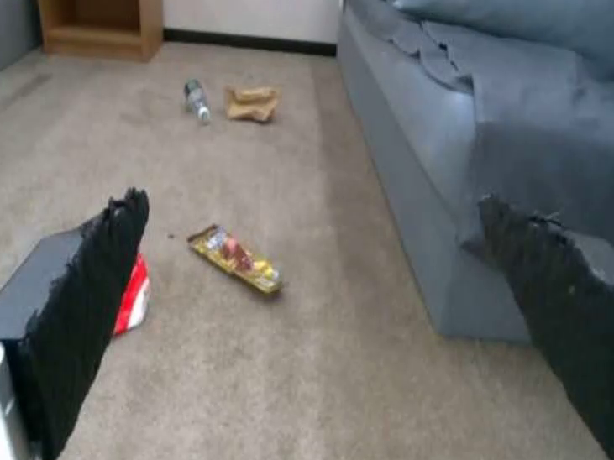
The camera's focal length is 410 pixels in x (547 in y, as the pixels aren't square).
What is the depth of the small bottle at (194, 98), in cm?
128.6
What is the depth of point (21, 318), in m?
0.066
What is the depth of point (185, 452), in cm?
49.8
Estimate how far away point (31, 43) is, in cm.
159.4
